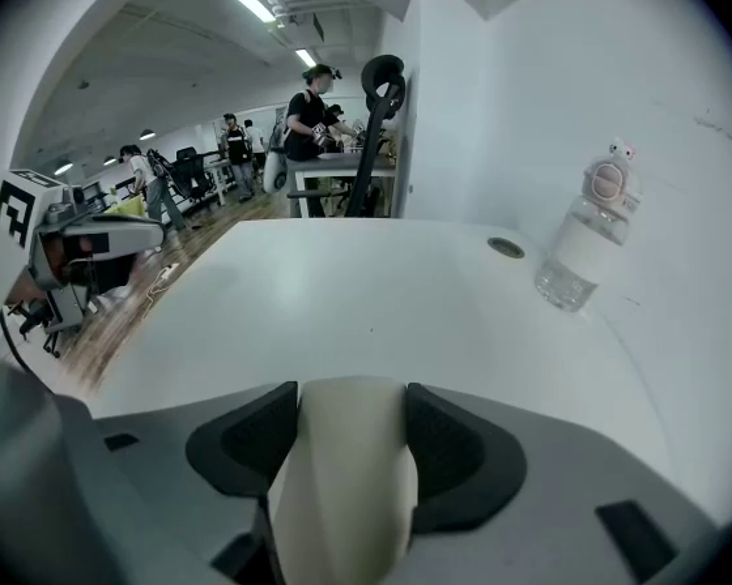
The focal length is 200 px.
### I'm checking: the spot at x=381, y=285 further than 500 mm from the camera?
No.

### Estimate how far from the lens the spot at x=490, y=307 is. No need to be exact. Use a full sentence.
The spot at x=490, y=307 has a depth from the camera of 193 mm.

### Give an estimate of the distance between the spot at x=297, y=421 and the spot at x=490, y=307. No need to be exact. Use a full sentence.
The real-world distance between the spot at x=297, y=421 and the spot at x=490, y=307 is approximately 205 mm.

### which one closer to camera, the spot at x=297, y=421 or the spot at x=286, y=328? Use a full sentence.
Comparing the spot at x=297, y=421 and the spot at x=286, y=328, the smaller distance from the camera belongs to the spot at x=297, y=421.

